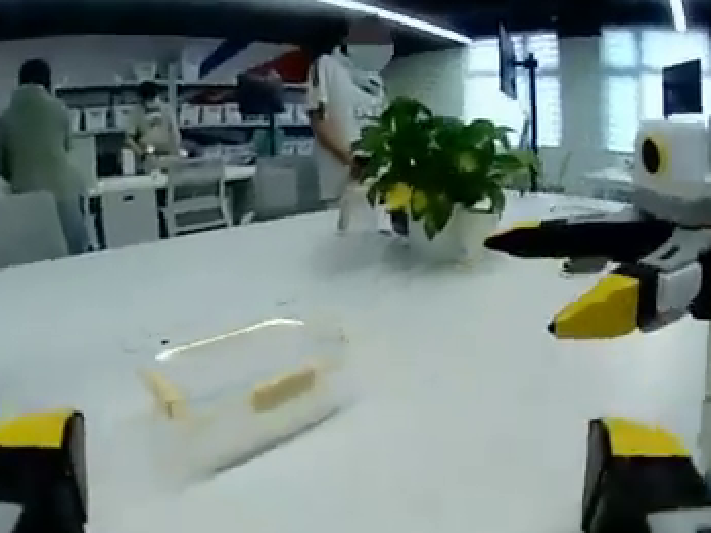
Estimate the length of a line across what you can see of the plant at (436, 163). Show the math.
Real size ≈ 31.7 cm
Opposite edges: (371, 124), (504, 204)
Apparent size = √((504 - 371)² + (204 - 124)²) = 155 px
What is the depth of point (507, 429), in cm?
34.5
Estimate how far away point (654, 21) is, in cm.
368.4
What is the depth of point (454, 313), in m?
0.617
